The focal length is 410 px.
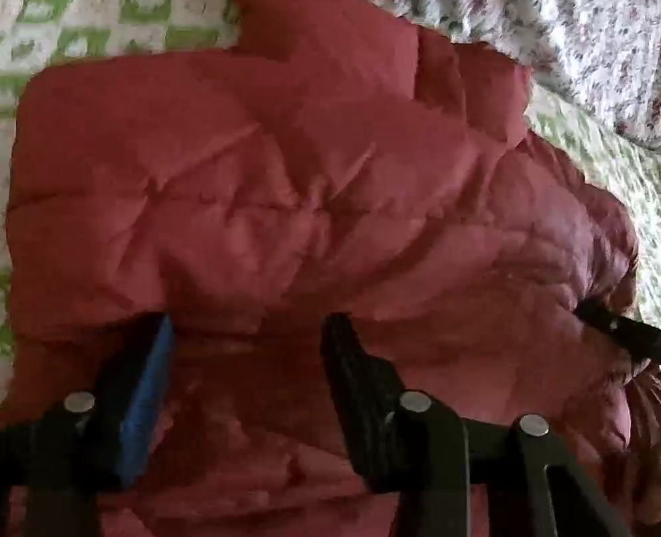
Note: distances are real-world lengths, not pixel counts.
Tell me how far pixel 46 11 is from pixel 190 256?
25.3 centimetres

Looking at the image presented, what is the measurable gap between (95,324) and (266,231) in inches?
2.36

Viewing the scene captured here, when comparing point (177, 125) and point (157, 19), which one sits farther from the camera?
point (157, 19)

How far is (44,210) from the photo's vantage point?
105 millimetres

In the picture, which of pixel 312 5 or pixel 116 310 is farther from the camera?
pixel 312 5

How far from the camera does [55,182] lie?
10.8 centimetres

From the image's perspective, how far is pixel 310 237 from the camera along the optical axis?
0.445ft

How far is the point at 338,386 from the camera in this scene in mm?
99

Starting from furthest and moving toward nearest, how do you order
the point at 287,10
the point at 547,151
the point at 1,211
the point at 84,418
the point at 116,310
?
1. the point at 547,151
2. the point at 287,10
3. the point at 1,211
4. the point at 116,310
5. the point at 84,418

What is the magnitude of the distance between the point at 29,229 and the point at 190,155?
59mm

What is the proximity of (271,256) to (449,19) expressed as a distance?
0.374m

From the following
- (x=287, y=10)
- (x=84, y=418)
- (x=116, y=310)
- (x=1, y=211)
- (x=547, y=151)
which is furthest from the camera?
(x=547, y=151)

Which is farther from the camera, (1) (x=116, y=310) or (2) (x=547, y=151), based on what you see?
(2) (x=547, y=151)

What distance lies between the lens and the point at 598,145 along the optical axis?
1.630 feet

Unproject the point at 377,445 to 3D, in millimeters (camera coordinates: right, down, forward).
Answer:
(11, 36, 79)

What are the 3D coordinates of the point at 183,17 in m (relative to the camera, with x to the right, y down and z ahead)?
(-0.102, -0.184, 0.250)

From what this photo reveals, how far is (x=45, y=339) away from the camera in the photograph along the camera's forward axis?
0.335ft

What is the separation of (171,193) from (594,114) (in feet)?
2.126

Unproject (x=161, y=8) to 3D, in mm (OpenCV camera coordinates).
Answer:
(-118, -191, 242)

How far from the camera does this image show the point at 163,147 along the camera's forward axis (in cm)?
11.9

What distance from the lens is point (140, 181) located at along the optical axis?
4.53 inches

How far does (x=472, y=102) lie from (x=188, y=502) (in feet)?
1.011

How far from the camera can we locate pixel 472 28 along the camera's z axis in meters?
0.380
